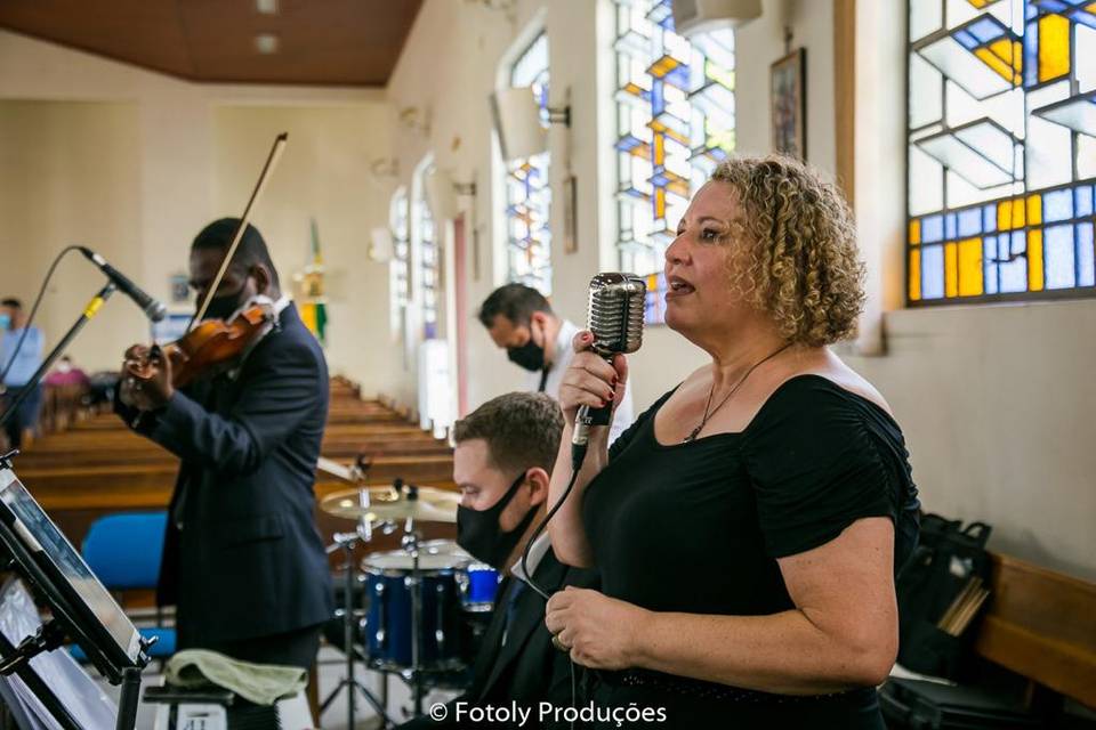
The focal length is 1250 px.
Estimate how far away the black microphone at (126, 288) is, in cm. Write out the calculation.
Opposite edges: (81, 245), (163, 320)
Physical size parallel to the image plane ≈ 30.6 cm
Size in pixels = √((163 - 81)² + (320 - 245)²) = 111 px
Distance = focal length × physical size / size in pixels = 1250 × 30.6 / 111 = 344.6 cm
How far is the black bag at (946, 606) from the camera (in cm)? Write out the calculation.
Opposite edges: (957, 520), (929, 677)
Physical size parallel to the image plane ≈ 38.2 cm
Size in pixels = √((957 - 929)² + (677 - 520)²) = 159 px
Distance = focal length × physical size / size in pixels = 1250 × 38.2 / 159 = 300.3 cm
